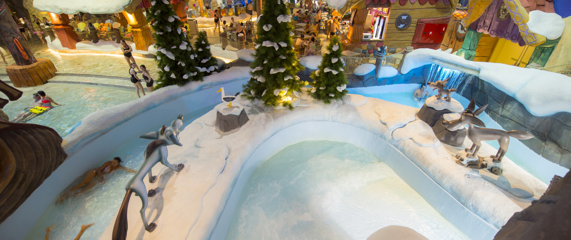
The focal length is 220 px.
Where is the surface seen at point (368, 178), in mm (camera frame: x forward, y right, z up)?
(5051, 1933, -1370)

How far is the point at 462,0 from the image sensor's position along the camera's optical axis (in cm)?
1084

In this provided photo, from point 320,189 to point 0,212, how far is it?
211 inches

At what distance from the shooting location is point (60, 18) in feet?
37.0

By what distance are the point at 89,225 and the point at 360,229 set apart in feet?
16.2

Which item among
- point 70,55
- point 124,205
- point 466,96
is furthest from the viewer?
point 70,55

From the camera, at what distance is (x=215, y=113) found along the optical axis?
6098mm

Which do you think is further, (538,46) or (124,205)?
(538,46)

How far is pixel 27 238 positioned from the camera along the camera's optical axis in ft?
12.3

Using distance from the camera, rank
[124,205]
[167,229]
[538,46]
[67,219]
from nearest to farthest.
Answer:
[124,205]
[167,229]
[67,219]
[538,46]

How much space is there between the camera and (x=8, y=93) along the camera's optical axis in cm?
399

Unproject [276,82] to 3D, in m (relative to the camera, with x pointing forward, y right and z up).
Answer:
(5.75, -0.25, 0.99)

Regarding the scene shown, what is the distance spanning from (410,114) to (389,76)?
3.36 m

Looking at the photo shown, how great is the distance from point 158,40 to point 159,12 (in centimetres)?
82

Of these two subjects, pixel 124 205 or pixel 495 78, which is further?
pixel 495 78

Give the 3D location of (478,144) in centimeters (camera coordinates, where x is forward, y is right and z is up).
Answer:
(404, 359, -45)

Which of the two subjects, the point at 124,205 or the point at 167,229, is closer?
the point at 124,205

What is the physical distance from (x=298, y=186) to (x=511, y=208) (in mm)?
3617

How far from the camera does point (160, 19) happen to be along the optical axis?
6195mm

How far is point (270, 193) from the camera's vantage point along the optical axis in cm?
470

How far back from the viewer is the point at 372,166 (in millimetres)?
5410

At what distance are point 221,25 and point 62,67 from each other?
29.5ft

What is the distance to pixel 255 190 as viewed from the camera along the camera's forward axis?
15.8 ft
